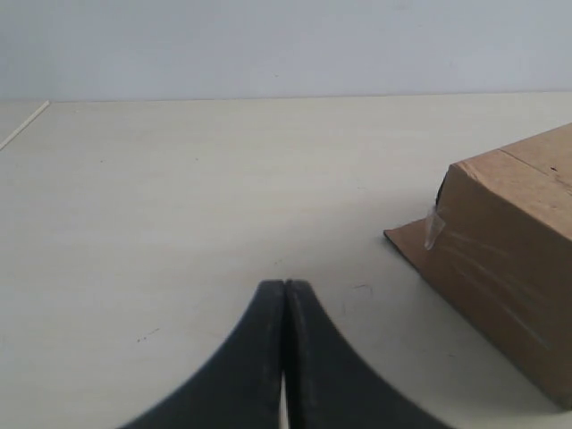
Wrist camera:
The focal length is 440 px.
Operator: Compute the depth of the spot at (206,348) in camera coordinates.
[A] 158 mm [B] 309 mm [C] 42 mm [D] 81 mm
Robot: [B] 309 mm
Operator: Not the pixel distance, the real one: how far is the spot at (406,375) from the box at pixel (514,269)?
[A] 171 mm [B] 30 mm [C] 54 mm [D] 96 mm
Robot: [D] 96 mm
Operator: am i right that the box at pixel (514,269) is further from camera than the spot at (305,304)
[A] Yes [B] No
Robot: [A] Yes
